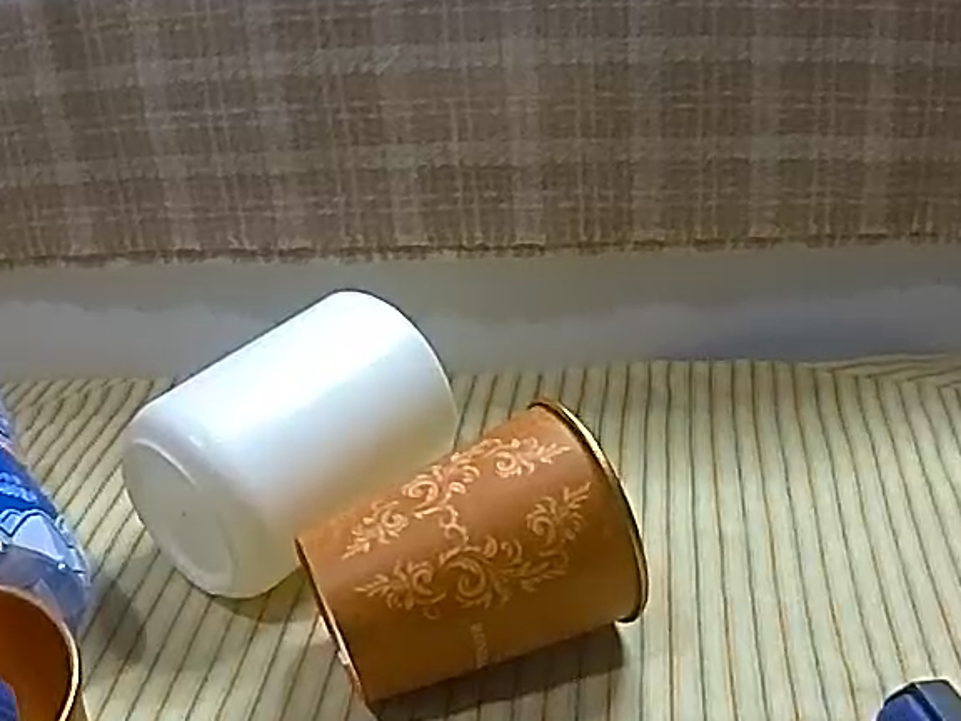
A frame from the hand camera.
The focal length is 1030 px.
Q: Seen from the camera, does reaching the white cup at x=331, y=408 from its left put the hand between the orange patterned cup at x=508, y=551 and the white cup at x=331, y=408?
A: no
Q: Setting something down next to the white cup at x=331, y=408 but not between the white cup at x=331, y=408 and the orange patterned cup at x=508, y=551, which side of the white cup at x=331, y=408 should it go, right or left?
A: left
